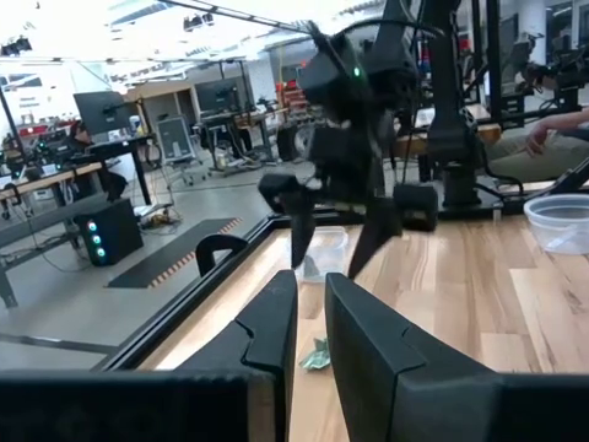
Between the spot at pixel (552, 321) and the spot at pixel (192, 332), how much farther out is the latter?
About 0.103 metres.
Between the spot at pixel (237, 346) and the spot at pixel (141, 37), how much farther out is the latter?
About 5.160 metres.
Between the spot at pixel (130, 219) and the spot at pixel (223, 53), how much farther out is the latter?
About 1.921 metres.
Would you say the spot at pixel (466, 316) sits under 0.3 metres away from the camera?
no
How long would a straight line from the spot at pixel (192, 332) to the spot at pixel (237, 346) be?
About 0.482 metres.
In the actual world, the spot at pixel (130, 219) is how far from the spot at pixel (141, 37)?
Straight line: 2.957 metres.
Measure the straight-line distance from the spot at pixel (552, 321) to the spot at pixel (223, 53).
Approximately 5.841 metres.
